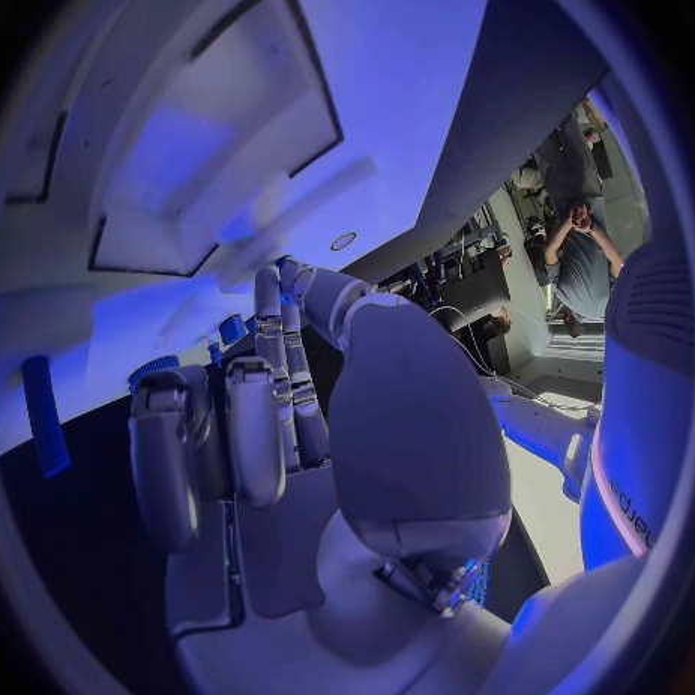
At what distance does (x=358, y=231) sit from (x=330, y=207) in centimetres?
5.7

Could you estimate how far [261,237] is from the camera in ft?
0.321

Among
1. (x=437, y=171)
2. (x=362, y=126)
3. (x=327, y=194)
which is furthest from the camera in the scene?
(x=437, y=171)

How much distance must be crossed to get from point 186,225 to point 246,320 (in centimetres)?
16.5

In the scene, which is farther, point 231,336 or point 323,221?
point 231,336

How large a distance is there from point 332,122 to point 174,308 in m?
0.129

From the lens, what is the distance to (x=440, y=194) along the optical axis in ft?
0.601

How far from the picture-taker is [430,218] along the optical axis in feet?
0.812

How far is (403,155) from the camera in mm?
92

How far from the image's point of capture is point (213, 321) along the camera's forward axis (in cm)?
15.5

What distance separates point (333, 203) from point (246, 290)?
8.5 centimetres

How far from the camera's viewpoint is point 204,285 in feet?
0.343

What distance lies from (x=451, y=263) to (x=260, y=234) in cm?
155.2

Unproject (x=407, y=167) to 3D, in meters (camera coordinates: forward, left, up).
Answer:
(0.105, -0.039, 0.090)

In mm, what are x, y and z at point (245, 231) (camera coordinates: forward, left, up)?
(87, 51, 46)

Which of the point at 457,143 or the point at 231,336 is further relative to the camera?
the point at 231,336

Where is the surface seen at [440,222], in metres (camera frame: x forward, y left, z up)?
(0.290, -0.154, 0.163)

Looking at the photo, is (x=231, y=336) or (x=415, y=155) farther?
(x=231, y=336)

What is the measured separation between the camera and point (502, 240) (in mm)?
1103

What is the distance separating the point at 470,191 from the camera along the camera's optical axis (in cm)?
20.4

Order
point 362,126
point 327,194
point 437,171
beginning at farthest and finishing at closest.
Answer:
point 437,171 → point 327,194 → point 362,126

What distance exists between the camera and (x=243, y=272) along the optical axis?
0.377ft

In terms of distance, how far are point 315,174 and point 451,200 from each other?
21.7 centimetres
